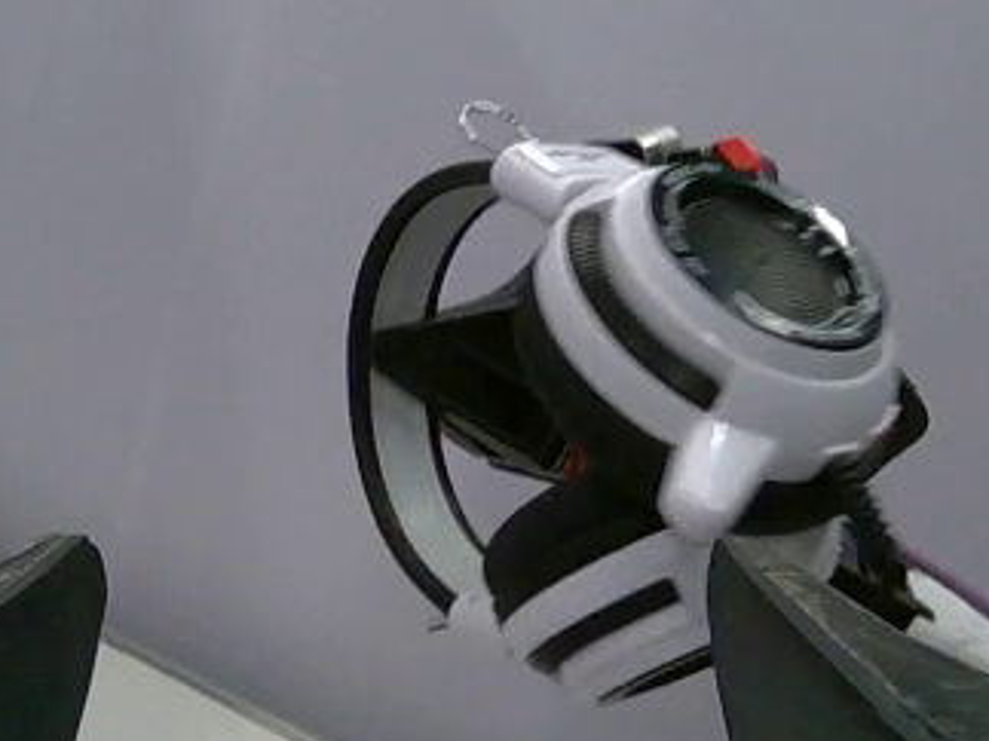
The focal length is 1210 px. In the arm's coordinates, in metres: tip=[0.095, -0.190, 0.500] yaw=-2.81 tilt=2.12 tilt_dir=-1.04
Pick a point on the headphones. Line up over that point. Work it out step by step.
Headphones: at (687, 368)
Going straight down, the gripper lands: below the picture
Gap right in the picture ≈ 0.058 m
Gap up in the picture ≈ 0.127 m
Picture right, in the arm's axes = (cos(yaw), sin(yaw)) = (cos(-2.81), sin(-2.81)) = (-0.946, -0.326)
Picture up, in the arm's axes = (-sin(yaw), cos(yaw)) = (0.326, -0.946)
Move = gap right · picture right + gap up · picture up = 0.058 · (-0.946, -0.326) + 0.127 · (0.326, -0.946) = (-0.013, -0.139) m
New position = tip + move = (0.095, -0.190) + (-0.013, -0.139) = (0.082, -0.329) m
Distance to move = √((-0.013)² + (-0.139)²) = 0.140 m
Lined up before the move (within 0.02 m)? 0.140 ≥ 0.02, so no
